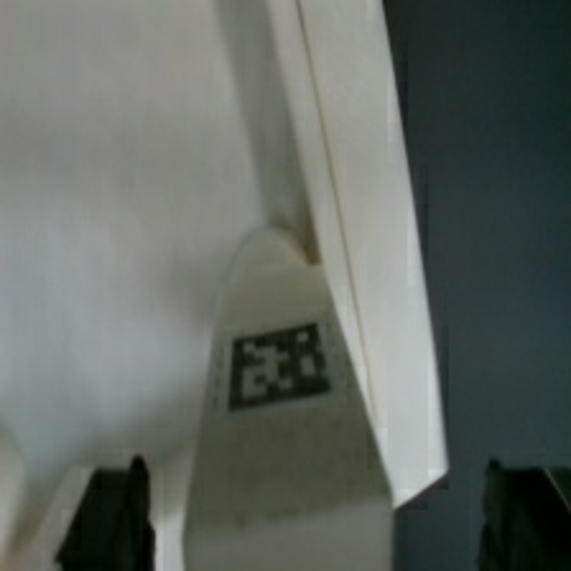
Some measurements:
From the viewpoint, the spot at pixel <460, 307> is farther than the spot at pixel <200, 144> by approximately 22 millimeters.
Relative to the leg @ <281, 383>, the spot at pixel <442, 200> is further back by 69 millimeters.
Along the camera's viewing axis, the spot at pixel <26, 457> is 147 millimeters out.
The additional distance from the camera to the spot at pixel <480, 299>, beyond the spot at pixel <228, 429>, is 81 millimeters.
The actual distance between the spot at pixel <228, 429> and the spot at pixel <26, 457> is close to 114 millimeters.
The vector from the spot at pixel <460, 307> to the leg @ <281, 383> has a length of 102 millimeters.
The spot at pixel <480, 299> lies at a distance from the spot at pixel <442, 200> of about 28 millimeters.
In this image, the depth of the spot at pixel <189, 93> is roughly 130 millimeters.
